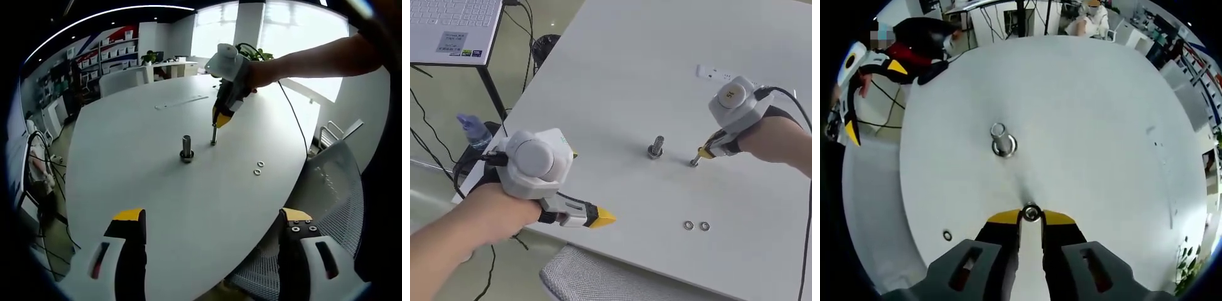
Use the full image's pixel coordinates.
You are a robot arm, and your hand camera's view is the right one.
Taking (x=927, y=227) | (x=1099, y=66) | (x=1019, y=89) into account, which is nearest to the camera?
(x=927, y=227)

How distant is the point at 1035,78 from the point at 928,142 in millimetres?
260

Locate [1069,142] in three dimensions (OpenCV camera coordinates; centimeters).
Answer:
(7.1, -1.6, 21.0)

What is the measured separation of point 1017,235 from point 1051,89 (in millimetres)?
260

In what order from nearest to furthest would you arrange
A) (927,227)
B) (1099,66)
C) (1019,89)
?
1. (927,227)
2. (1019,89)
3. (1099,66)

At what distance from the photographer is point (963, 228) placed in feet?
0.55

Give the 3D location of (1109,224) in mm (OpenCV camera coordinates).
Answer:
(140, 119, 168)

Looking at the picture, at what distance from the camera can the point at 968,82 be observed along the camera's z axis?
0.838 feet

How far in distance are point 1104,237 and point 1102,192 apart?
8.2cm

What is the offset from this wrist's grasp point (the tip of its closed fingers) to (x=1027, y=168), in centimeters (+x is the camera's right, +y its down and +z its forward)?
(-0.1, -3.8, 7.2)

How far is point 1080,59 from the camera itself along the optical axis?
28.9cm

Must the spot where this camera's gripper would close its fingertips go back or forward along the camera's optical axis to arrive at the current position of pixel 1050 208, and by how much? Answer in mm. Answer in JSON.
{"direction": "forward", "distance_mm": 54}

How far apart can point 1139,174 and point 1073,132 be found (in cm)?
16.6

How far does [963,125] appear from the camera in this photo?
222mm

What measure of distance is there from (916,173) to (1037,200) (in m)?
0.23

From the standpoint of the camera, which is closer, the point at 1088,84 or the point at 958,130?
the point at 958,130

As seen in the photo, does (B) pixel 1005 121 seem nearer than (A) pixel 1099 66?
Yes

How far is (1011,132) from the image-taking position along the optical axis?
0.22 meters

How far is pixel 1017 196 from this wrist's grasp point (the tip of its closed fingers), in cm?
6.2

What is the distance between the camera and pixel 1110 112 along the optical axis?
231 mm

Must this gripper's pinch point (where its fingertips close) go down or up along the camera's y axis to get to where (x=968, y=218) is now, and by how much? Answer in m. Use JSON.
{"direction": "down", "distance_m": 0.038}

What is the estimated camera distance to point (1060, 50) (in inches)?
11.76

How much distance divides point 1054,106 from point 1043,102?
0.067 ft

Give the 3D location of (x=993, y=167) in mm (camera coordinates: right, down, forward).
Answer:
(-50, 22, 198)

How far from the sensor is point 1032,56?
11.23 inches

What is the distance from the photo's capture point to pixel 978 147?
0.21 metres

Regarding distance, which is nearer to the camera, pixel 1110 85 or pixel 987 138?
pixel 987 138
